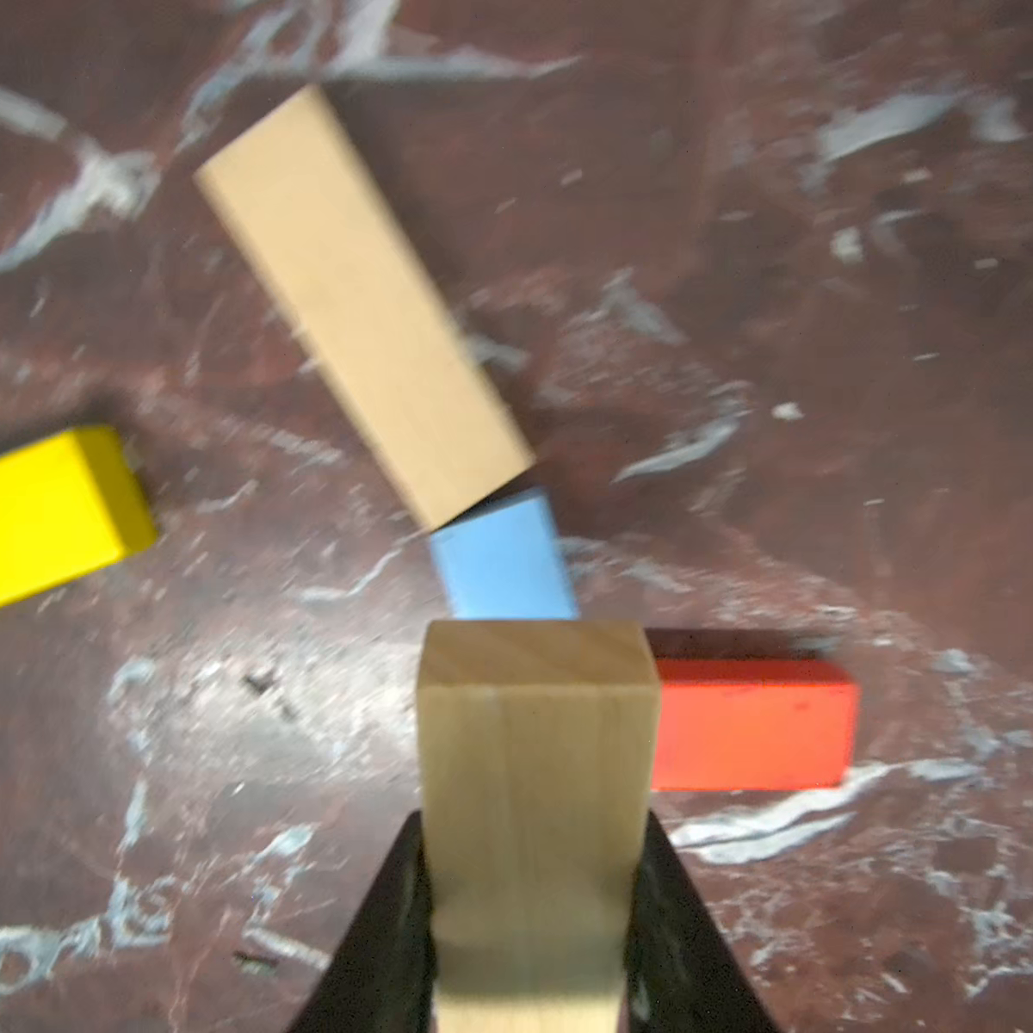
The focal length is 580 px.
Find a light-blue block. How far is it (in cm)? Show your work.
Pixel: (502, 572)
Endpoints: (444, 585), (559, 552)
Span in pixels = √((559 − 444)² + (585 − 552)²) = 120 px
True span ≈ 2.9 cm
Depth = focal length × true span ÷ span in pixels = 580 × 2.9 ÷ 120 = 14.0 cm
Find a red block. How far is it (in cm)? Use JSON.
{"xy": [755, 719], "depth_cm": 15.3}
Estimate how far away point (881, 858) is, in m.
0.180
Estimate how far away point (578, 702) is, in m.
0.069
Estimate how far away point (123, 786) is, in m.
0.167
